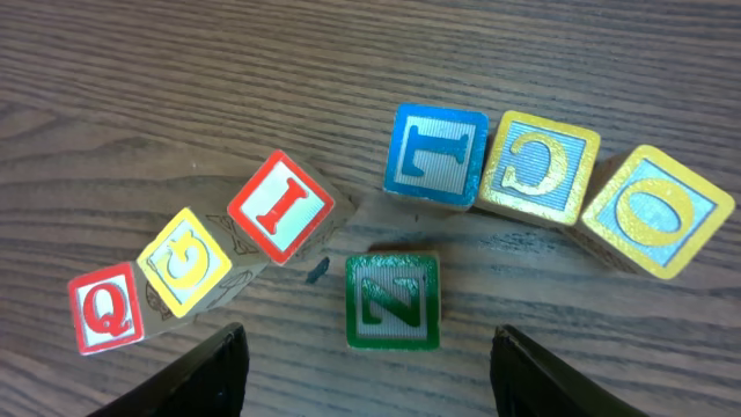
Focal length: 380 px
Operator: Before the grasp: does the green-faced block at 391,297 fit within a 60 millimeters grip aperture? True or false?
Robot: true
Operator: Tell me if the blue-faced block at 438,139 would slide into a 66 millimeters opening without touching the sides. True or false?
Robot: true
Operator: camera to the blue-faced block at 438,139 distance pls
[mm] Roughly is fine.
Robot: The blue-faced block at 438,139 sits about 118 millimeters away.
